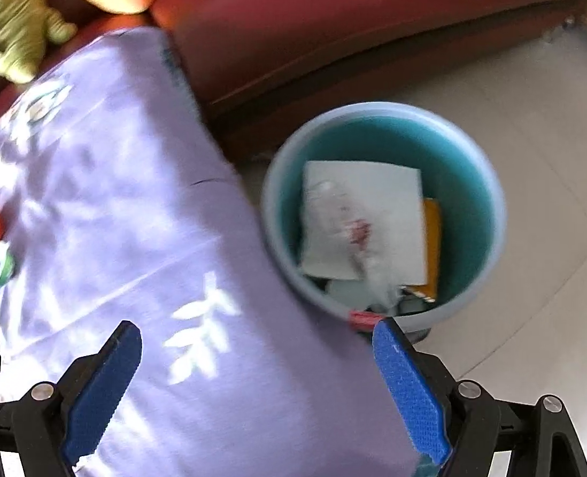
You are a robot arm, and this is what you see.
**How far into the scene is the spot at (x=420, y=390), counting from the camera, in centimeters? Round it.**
8 cm

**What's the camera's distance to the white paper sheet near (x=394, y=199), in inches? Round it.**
14 in

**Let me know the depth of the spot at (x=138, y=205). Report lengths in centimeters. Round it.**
25 cm

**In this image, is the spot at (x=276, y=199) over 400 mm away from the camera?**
No

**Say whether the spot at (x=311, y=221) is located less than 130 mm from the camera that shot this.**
No

